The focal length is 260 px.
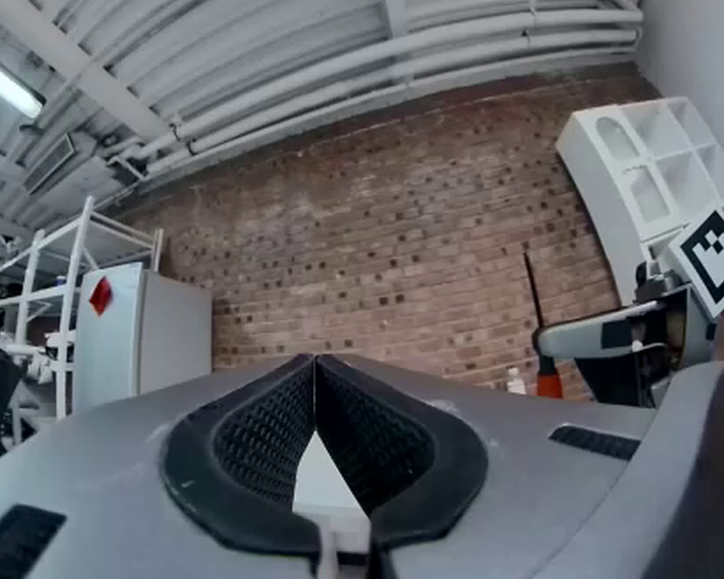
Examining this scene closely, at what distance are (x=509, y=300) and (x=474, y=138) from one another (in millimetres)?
897

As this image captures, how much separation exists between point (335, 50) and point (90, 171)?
2.23m

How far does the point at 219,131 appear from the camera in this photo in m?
1.35

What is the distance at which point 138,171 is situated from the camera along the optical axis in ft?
4.89

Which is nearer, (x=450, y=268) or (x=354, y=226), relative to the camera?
(x=450, y=268)

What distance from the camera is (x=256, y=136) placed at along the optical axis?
141.6 centimetres

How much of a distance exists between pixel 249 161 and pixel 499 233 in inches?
64.32

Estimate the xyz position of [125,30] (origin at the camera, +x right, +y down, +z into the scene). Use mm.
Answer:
(-1350, -1471, 687)

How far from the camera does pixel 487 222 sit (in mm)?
1277

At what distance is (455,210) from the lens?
1.31 metres

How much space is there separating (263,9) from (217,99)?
2.576ft

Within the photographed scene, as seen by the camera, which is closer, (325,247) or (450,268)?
(450,268)

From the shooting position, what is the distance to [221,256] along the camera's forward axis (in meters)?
1.52

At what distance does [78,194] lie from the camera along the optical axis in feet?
5.05

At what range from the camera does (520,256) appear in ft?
4.04

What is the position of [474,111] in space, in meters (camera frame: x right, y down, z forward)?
(0.733, -1.023, 1.362)

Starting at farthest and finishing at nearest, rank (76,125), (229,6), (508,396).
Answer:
(76,125) > (229,6) > (508,396)

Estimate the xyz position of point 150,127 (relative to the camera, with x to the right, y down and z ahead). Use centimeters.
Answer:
(-156.4, -115.9, 134.0)

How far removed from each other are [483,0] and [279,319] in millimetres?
2319

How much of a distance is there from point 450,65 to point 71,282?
99.61 inches

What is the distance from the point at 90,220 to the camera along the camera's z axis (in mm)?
1036

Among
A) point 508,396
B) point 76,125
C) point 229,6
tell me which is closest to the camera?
point 508,396
